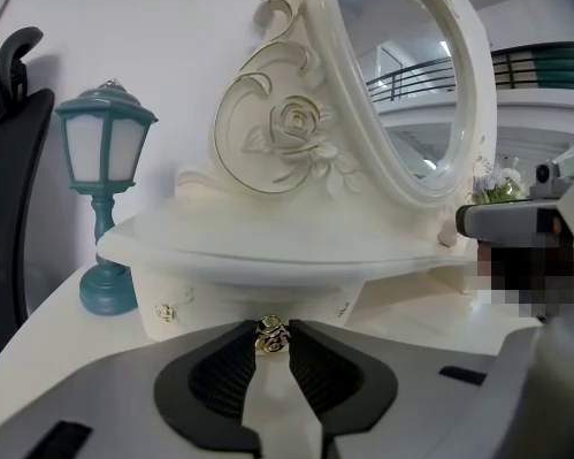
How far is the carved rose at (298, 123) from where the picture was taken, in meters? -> 0.167m
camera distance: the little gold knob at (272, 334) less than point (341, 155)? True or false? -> true
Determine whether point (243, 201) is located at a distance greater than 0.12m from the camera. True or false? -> true
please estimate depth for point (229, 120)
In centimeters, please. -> 15.8cm
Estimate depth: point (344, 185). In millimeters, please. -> 234mm
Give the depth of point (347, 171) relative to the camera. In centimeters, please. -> 22.8cm
